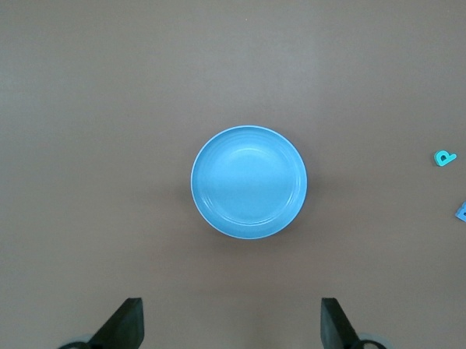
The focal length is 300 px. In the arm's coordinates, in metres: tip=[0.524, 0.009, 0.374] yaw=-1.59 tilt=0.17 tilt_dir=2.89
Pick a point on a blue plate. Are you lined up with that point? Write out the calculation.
Blue plate: at (248, 177)
Where the gripper would land: (254, 171)
Offset right in the image ≈ -0.011 m
Offset up in the image ≈ -0.009 m
Image right, in the arm's axes = (cos(yaw), sin(yaw)) = (cos(-1.59), sin(-1.59)) = (-0.019, -1.000)
Image up, in the arm's axes = (-sin(yaw), cos(yaw)) = (1.000, -0.019)
Move = offset right · image right + offset up · image up = -0.011 · (-0.019, -1.000) + (-0.009) · (1.000, -0.019) = (-0.009, 0.011) m
New position = tip + move = (0.524, 0.009) + (-0.009, 0.011) = (0.515, 0.020) m
Distance to move = √((-0.009)² + 0.011²) = 0.014 m
Lined up (within 0.02 m)? 0.014 < 0.02, so yes
